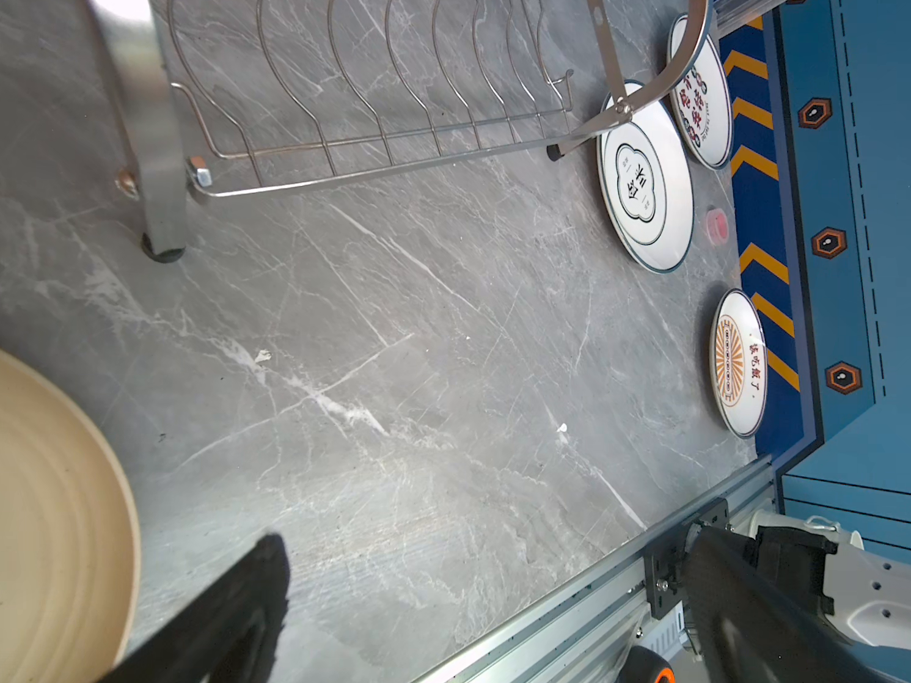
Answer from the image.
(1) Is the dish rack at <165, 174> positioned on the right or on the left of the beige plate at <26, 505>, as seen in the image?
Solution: right
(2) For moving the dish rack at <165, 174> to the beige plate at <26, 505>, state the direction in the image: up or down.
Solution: down
